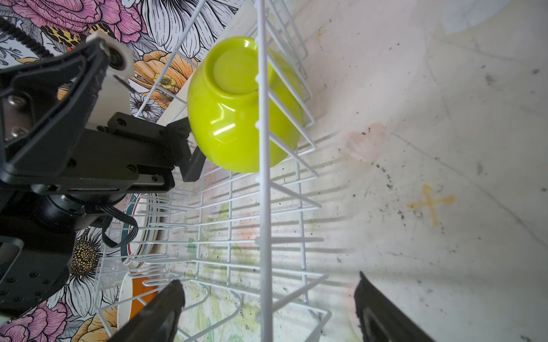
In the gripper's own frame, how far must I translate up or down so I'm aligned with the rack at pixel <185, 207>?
Move the gripper 14.3 centimeters down.
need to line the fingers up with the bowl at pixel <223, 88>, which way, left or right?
Left, as far as I can tell.
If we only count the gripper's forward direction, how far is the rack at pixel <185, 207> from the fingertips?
Still 28.2 centimeters.
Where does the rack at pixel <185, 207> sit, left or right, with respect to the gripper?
Pretty sure it's left.
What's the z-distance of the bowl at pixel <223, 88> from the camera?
Depth: 13.3 centimeters.
